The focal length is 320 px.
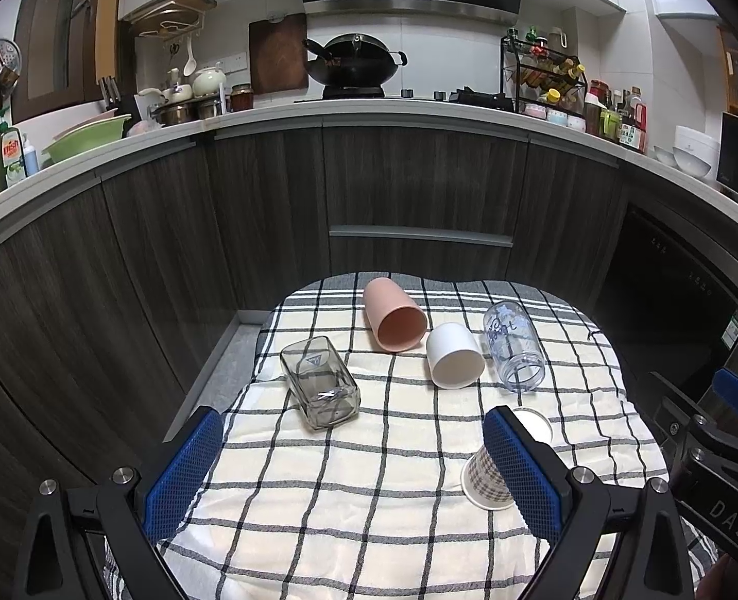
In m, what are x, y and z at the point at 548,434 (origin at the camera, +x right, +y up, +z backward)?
(0.156, -0.111, -0.221)

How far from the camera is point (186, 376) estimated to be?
2.678 ft

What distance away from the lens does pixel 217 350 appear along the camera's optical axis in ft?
3.343

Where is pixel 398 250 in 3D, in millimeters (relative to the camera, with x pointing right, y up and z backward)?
(93, 155, -991)

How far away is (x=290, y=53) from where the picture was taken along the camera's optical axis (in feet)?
3.458

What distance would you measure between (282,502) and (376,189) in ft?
2.712

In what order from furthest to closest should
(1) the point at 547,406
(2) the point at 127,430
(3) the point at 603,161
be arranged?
1. (3) the point at 603,161
2. (2) the point at 127,430
3. (1) the point at 547,406

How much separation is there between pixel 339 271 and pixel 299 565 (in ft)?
2.989

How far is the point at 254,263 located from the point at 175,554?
0.974 m

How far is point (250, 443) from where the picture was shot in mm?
306

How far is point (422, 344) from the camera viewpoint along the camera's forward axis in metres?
0.453

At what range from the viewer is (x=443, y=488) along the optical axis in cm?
26.8

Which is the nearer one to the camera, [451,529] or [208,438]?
[208,438]

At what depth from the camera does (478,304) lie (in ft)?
1.755

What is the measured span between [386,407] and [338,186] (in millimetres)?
711

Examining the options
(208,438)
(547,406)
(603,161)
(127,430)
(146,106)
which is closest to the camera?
(208,438)

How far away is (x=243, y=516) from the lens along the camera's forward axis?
0.233 metres

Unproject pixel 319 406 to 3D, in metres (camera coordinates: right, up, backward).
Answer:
(-0.050, -0.107, -0.305)

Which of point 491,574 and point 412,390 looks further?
point 412,390

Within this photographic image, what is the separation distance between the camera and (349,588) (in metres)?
0.182

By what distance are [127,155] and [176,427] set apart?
73.9 centimetres

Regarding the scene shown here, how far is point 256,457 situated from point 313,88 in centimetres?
141.5

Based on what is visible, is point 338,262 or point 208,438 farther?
point 338,262
